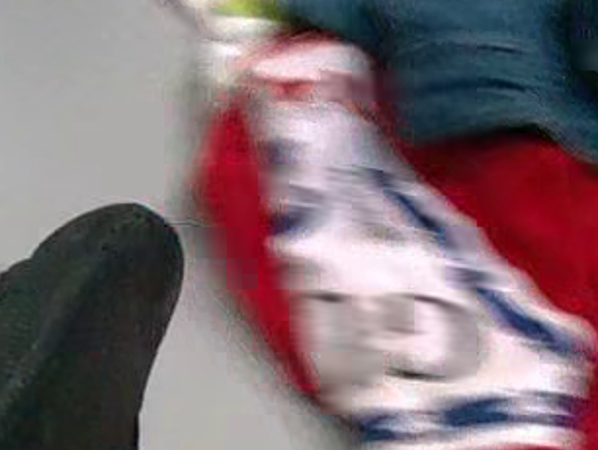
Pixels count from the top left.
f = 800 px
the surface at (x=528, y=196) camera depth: 27.4 centimetres
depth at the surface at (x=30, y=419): 6.6 centimetres
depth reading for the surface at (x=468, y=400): 22.1 centimetres
